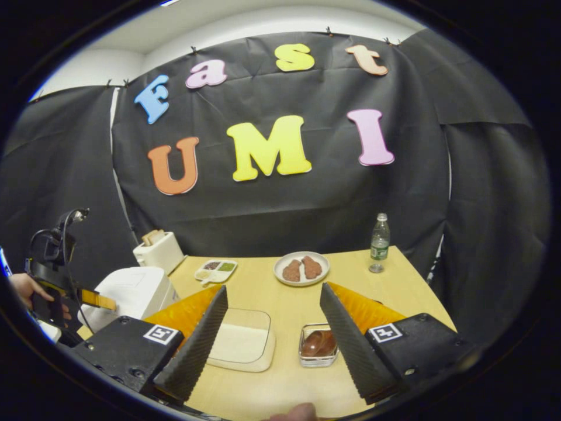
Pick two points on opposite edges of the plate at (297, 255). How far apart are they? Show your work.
Physical span: about 20.1 cm
Opposite edges: (273, 268), (329, 268)
Span in pixels = 329 - 273 = 56 px
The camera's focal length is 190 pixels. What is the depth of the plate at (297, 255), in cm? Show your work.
Depth = focal length * physical span / span in pixels = 190 * 20.1 / 56 = 68.2 cm
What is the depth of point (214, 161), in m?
0.821
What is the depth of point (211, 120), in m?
0.774
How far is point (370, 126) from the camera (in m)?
0.660
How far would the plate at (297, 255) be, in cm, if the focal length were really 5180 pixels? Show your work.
Depth = focal length * physical span / span in pixels = 5180 * 20.1 / 56 = 1859.3 cm
